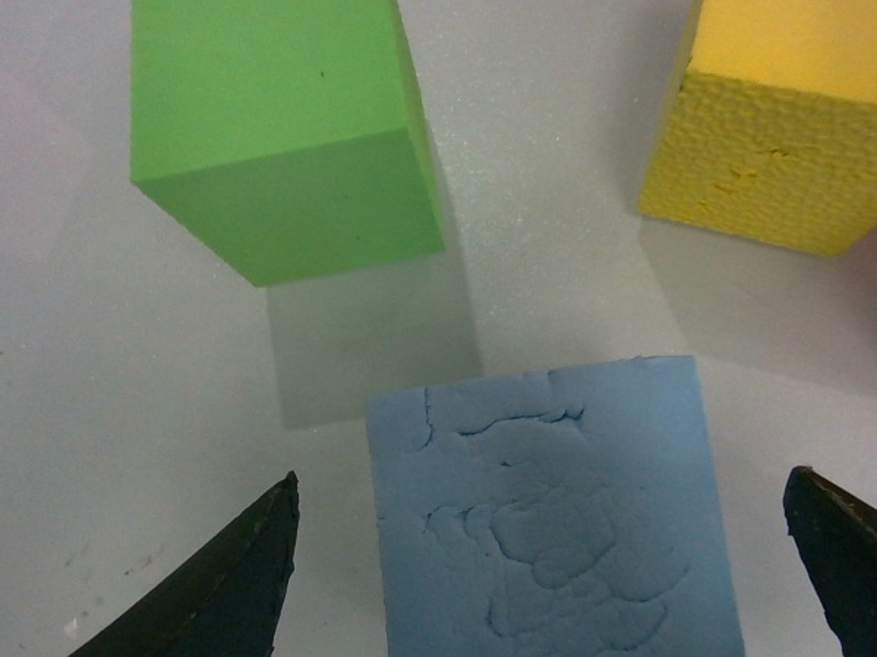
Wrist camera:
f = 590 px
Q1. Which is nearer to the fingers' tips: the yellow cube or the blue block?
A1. the blue block

